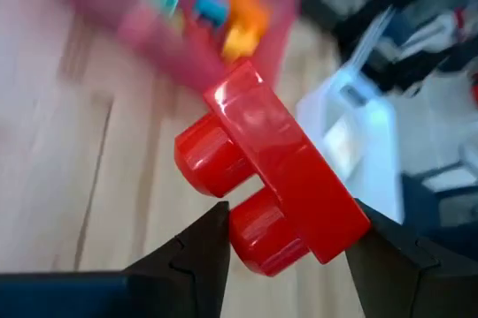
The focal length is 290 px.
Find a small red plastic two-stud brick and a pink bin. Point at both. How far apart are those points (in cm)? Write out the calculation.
Small red plastic two-stud brick: pixel (301, 216), depth: about 8.3 cm
Pink bin: pixel (183, 56), depth: about 27.0 cm
Difference across the image: about 14.4 cm
Depth difference = 27.0 - 8.3 = 18.7 cm
Straight-line distance = sqrt(difference across the image^2 + depth difference^2) = sqrt(14.4^2 + 18.7^2) = 23.6 cm
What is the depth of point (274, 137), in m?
0.09
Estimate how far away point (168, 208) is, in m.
0.26
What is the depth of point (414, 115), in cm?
285.2
